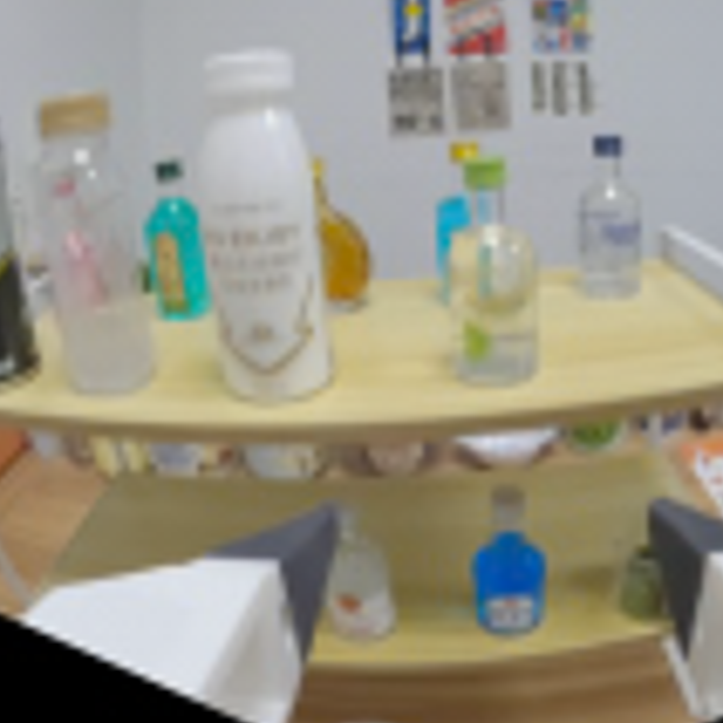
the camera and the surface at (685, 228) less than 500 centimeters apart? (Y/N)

Y.

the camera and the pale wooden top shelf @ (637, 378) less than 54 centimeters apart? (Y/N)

Y.

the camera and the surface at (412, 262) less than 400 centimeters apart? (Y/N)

Y.

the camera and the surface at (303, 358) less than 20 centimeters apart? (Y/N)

N.

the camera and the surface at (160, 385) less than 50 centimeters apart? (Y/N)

Y.

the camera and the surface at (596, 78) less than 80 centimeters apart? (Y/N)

N.

